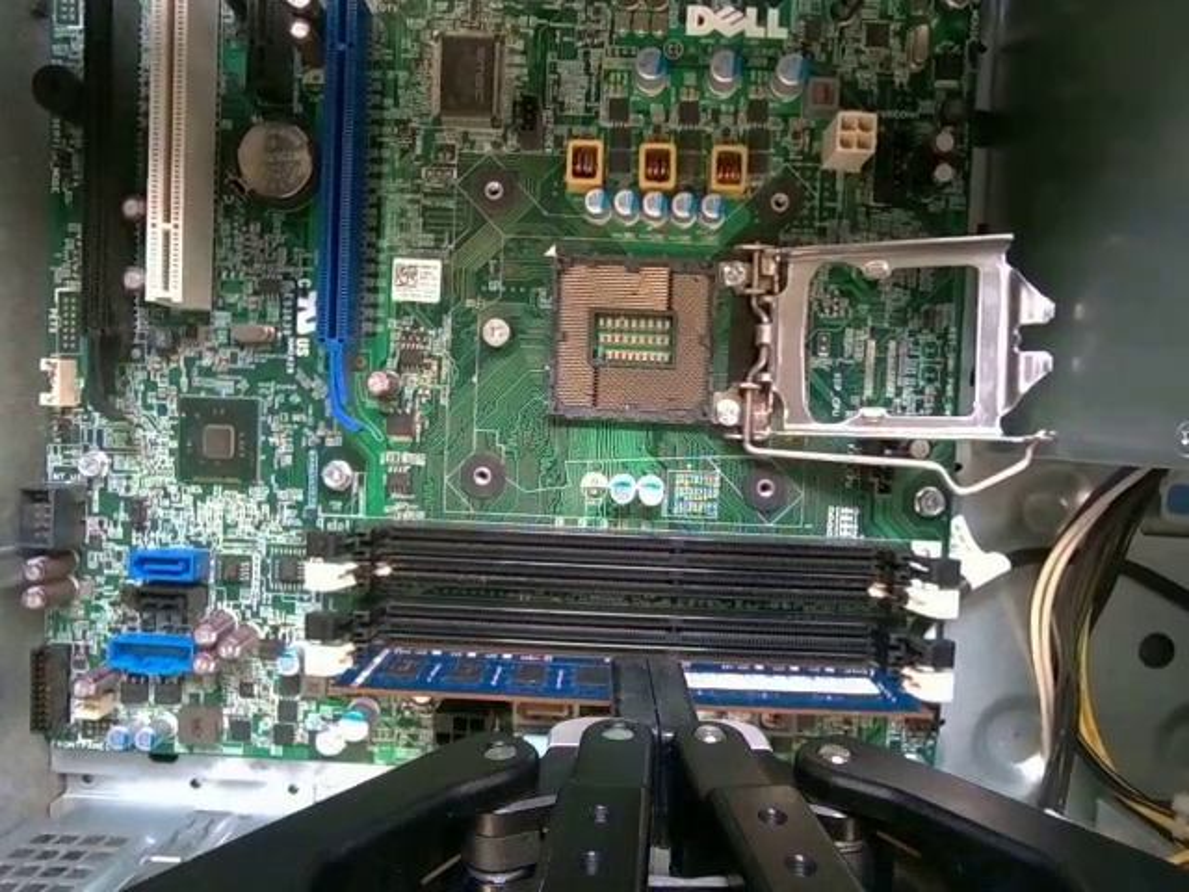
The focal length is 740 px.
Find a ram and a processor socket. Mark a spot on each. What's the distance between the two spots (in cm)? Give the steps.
Ram: pixel (504, 675), depth ≈ 18.0 cm
Processor socket: pixel (632, 335), depth ≈ 19.4 cm
Difference in the image plane ≈ 9.1 cm
Depth difference = 19.4 - 18.0 = 1.4 cm
Total distance = sqrt(difference in the image plane^2 + depth difference^2) = sqrt(9.1^2 + 1.4^2) = 9.2 cm
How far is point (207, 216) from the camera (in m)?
0.19
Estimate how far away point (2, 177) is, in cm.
18.6
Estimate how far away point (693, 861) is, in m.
0.10
